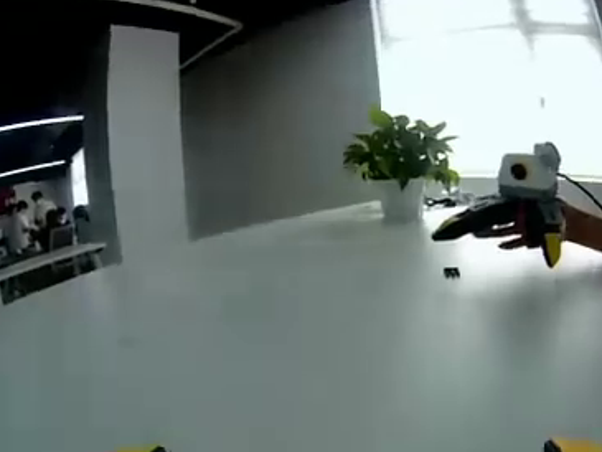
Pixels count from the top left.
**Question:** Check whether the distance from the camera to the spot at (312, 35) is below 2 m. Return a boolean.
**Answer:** false

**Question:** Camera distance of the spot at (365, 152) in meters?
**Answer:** Roughly 1.10 m from the viewpoint.

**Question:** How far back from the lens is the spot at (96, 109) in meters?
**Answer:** 2.55 m from the camera.

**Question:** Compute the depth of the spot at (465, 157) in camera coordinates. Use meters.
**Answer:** Its depth is about 2.24 m.

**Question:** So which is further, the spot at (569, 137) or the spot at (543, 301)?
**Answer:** The spot at (569, 137) is deeper.

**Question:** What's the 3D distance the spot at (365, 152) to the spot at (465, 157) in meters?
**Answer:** Looks like 1.50 m.

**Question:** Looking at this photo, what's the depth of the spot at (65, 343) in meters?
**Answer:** Roughly 0.32 m.

